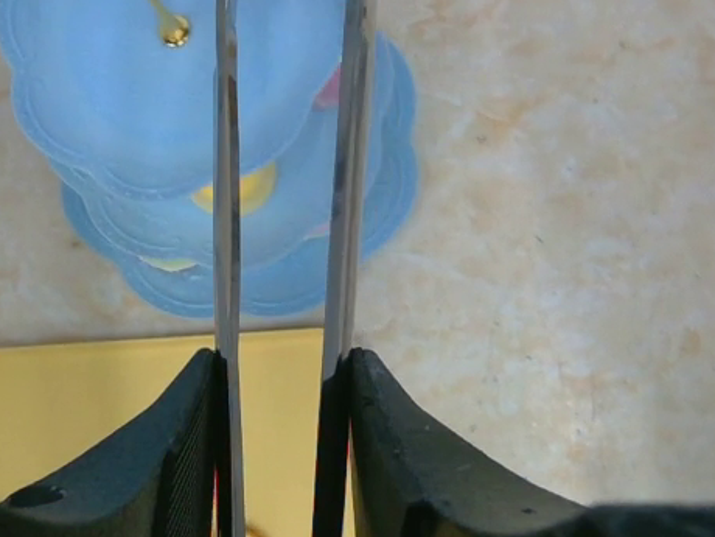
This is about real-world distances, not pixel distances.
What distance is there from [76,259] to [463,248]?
28.6cm

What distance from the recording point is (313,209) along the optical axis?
0.391 m

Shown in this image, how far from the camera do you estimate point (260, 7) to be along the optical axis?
0.285m

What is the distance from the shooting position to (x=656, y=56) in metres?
0.518

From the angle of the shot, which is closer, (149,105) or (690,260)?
(149,105)

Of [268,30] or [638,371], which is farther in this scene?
[638,371]

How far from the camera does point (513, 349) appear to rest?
490 mm

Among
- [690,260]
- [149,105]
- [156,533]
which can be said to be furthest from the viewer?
[690,260]

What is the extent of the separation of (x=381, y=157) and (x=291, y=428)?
0.665ft

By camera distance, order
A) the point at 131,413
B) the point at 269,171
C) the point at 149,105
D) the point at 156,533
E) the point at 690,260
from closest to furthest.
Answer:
the point at 156,533
the point at 149,105
the point at 269,171
the point at 131,413
the point at 690,260

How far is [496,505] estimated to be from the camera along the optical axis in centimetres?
7.0

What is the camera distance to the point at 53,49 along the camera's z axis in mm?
279

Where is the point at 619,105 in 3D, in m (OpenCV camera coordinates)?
(0.189, -0.119, 0.512)

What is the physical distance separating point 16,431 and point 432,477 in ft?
1.549

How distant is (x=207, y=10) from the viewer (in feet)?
0.938

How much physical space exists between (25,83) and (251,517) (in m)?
0.325

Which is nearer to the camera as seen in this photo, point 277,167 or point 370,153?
point 277,167

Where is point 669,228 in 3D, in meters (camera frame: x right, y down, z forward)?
(0.220, -0.029, 0.503)

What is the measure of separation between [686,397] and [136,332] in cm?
39.3

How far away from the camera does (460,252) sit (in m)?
0.496

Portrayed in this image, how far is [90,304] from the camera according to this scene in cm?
48.1

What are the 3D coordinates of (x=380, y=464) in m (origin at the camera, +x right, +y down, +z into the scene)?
(0.003, 0.028, 0.095)

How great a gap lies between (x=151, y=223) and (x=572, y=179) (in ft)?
0.994
